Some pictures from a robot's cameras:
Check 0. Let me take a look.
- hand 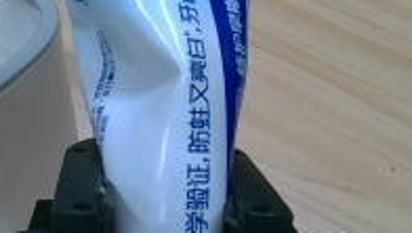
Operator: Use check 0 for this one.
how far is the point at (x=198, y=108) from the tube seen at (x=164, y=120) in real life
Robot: 0.006 metres
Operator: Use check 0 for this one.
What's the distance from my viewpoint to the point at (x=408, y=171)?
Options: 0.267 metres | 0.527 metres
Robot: 0.267 metres
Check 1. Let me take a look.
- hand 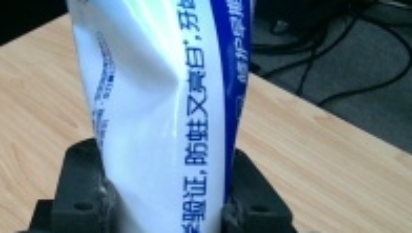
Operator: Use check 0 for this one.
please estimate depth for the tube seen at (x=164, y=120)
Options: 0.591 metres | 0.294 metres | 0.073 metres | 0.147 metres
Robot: 0.073 metres
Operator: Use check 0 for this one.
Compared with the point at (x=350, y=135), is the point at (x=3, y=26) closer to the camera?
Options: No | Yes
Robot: Yes
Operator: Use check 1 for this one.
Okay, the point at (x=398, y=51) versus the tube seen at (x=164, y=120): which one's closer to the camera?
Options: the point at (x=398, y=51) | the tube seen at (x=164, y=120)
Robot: the tube seen at (x=164, y=120)
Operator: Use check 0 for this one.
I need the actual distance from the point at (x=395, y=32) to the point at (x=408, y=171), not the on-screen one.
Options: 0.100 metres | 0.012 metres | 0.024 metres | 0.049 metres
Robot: 0.100 metres
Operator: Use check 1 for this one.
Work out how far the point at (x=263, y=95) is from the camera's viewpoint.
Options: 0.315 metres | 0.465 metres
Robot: 0.465 metres
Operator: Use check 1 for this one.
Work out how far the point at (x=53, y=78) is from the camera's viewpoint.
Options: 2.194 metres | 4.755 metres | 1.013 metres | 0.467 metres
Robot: 0.467 metres
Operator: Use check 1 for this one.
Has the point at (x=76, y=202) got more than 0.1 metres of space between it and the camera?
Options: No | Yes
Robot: No
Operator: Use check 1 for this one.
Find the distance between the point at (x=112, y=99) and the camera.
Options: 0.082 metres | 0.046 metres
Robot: 0.082 metres
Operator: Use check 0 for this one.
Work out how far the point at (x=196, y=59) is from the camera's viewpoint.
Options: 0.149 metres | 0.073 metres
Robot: 0.073 metres
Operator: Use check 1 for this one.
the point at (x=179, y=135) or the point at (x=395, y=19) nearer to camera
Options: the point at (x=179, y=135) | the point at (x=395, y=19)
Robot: the point at (x=179, y=135)
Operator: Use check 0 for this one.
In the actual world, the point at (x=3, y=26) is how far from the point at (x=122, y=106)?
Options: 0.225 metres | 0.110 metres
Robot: 0.110 metres
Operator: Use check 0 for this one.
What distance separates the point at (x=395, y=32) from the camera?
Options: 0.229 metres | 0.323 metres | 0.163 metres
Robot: 0.323 metres
